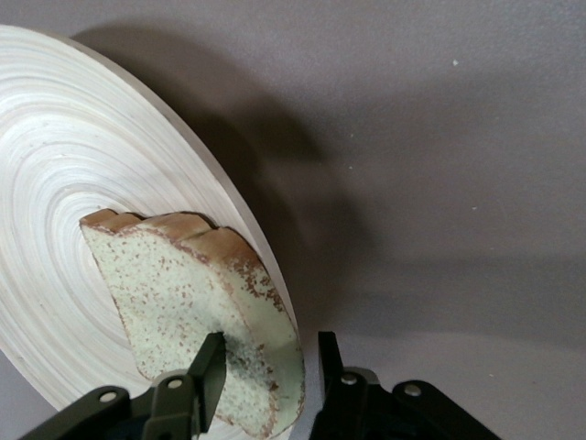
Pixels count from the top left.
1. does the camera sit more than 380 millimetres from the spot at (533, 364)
No
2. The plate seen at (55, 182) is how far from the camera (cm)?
22.6
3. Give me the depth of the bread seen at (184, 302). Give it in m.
0.166
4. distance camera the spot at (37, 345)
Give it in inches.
11.6
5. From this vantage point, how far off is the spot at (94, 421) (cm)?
9.7
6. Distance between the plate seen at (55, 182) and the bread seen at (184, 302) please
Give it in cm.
13.4
